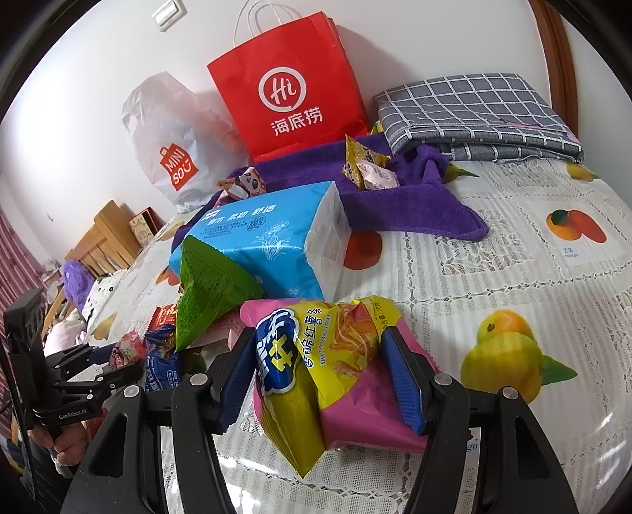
Tell me the distance from the camera to the spot at (236, 129).
Answer: 0.444 m.
Tell me the distance from the camera to the spot at (490, 161).
Answer: 0.251 m.
Tell me the distance from the camera to the spot at (119, 233).
Answer: 0.724 m.
